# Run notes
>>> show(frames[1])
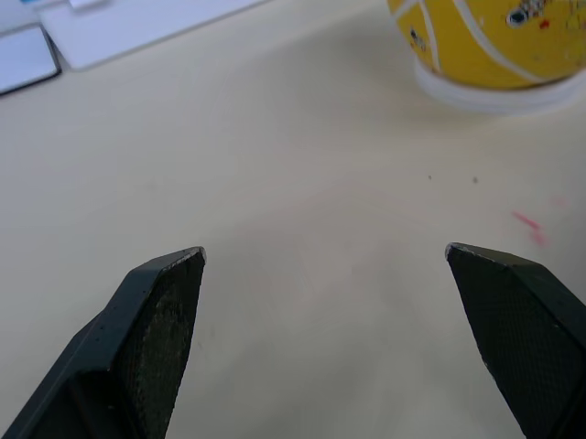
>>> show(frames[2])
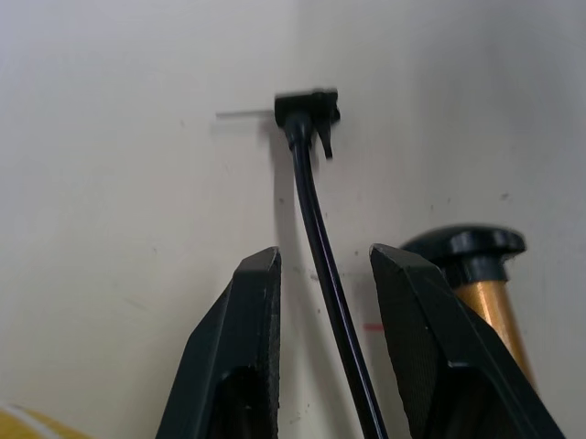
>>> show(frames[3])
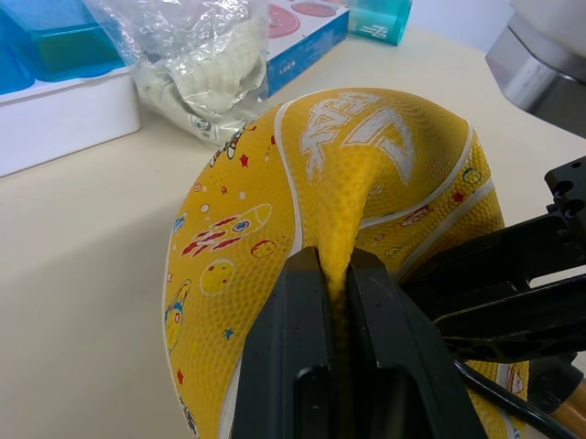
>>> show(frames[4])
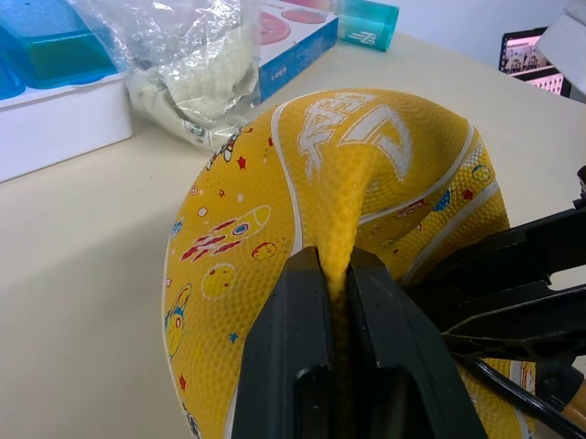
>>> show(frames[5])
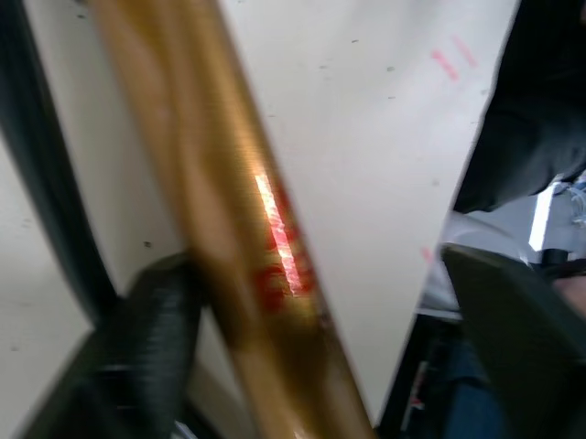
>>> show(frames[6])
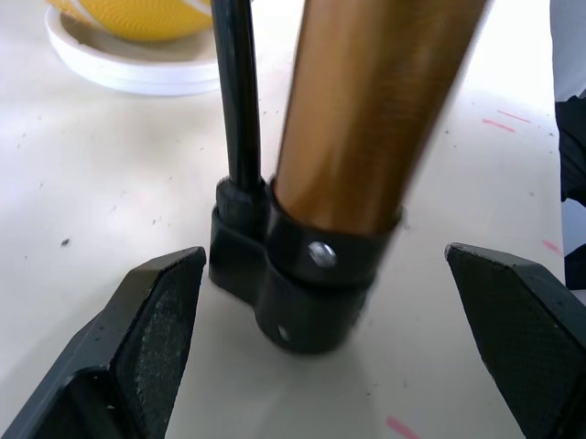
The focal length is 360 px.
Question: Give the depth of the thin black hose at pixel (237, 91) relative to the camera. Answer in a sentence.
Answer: The camera sees the thin black hose at pixel (237, 91) at a depth of 7.6 cm.

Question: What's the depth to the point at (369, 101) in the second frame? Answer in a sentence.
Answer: The z-distance from the camera to the point at (369, 101) in the second frame is 17.1 cm.

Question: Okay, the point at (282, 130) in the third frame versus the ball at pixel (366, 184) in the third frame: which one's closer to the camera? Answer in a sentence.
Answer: Of the point at (282, 130) in the third frame and the ball at pixel (366, 184) in the third frame, nearest the camera position is the ball at pixel (366, 184) in the third frame.

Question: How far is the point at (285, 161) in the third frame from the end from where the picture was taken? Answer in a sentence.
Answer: Measured from the camera, the point at (285, 161) in the third frame from the end is 12.0 cm away.

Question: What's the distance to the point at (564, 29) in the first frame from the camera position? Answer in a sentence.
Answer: Looking through the camera, the point at (564, 29) in the first frame is about 17.9 cm away.

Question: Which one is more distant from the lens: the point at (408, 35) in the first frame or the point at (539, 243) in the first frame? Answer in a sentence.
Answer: Of the point at (408, 35) in the first frame and the point at (539, 243) in the first frame, the one with the larger depth is the point at (408, 35) in the first frame.

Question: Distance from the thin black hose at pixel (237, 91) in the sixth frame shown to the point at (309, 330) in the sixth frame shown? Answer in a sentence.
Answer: The actual distance between the point at (309, 330) in the sixth frame shown and the thin black hose at pixel (237, 91) in the sixth frame shown is close to 5.8 cm.

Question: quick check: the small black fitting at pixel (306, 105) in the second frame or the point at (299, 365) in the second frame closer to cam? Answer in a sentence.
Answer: In the depth comparison of the small black fitting at pixel (306, 105) in the second frame and the point at (299, 365) in the second frame, the closer one is the point at (299, 365) in the second frame.

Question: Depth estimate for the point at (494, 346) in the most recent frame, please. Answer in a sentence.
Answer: Along the camera's viewing axis, the point at (494, 346) in the most recent frame is 7.8 cm out.

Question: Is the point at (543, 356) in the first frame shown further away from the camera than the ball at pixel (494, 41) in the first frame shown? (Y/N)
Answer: N

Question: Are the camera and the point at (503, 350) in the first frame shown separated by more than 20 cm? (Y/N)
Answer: N

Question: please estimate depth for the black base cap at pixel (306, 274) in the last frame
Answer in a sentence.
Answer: The camera sees the black base cap at pixel (306, 274) in the last frame at a depth of 7.6 cm.

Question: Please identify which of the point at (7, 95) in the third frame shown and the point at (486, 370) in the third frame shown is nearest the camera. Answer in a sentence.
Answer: Of the point at (7, 95) in the third frame shown and the point at (486, 370) in the third frame shown, the lower depth value goes to the point at (486, 370) in the third frame shown.

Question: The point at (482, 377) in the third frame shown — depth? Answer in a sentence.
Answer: Measured from the camera, the point at (482, 377) in the third frame shown is 12.7 cm away.

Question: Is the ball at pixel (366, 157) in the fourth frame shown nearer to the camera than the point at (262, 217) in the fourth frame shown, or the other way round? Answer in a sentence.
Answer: Between the point at (262, 217) in the fourth frame shown and the ball at pixel (366, 157) in the fourth frame shown, the one that comes first in depth is the ball at pixel (366, 157) in the fourth frame shown.

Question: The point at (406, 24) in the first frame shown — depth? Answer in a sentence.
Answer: Seen from the camera, the point at (406, 24) in the first frame shown lies at a depth of 21.9 cm.

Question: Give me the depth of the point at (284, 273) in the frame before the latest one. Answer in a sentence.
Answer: Looking through the camera, the point at (284, 273) in the frame before the latest one is about 8.3 cm away.

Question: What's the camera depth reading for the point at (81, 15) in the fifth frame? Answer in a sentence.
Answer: The camera sees the point at (81, 15) in the fifth frame at a depth of 8.6 cm.

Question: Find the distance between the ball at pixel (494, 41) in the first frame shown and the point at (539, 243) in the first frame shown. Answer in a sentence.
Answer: A straight line from the ball at pixel (494, 41) in the first frame shown to the point at (539, 243) in the first frame shown would be 11.5 cm long.

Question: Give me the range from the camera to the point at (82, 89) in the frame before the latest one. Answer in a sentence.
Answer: Relative to the camera, the point at (82, 89) in the frame before the latest one sits at a depth of 8.3 cm.

